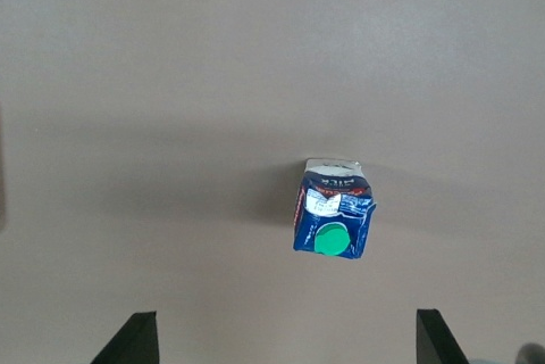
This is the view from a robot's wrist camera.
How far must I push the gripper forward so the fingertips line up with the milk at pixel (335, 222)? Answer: 25.2cm
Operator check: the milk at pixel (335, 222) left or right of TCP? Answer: right
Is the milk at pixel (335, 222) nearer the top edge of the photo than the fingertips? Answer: yes
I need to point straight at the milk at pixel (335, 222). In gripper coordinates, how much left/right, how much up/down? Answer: 3.2cm right; 3.1cm down
